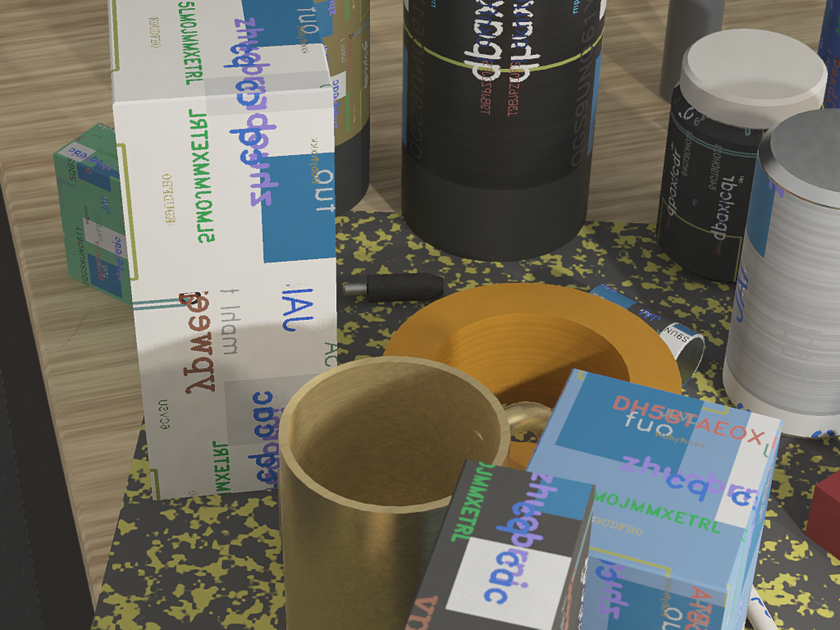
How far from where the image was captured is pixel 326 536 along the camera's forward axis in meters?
0.579

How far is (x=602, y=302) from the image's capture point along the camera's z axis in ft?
2.459

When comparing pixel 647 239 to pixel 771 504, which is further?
pixel 647 239

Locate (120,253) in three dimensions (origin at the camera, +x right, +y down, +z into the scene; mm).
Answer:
(-128, -27, 801)

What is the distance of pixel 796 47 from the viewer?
0.808 meters

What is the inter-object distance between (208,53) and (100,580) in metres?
0.202

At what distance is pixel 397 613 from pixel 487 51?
280mm

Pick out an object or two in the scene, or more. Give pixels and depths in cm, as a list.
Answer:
- mug [382, 460]: 64.6 cm
- jar [725, 140]: 78.7 cm

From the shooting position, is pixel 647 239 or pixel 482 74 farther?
pixel 647 239

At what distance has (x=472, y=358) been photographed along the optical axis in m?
0.750

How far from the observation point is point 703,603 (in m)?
0.514

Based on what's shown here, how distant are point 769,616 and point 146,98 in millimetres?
288

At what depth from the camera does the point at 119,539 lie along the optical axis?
2.327 ft

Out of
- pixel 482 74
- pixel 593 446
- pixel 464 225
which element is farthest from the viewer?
pixel 464 225

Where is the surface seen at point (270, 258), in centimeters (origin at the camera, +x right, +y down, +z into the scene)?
(-5.3, -2.0, 66.0)

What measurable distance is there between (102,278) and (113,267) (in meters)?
0.012

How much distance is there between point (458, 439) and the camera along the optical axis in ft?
2.065

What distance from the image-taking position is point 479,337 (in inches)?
29.34
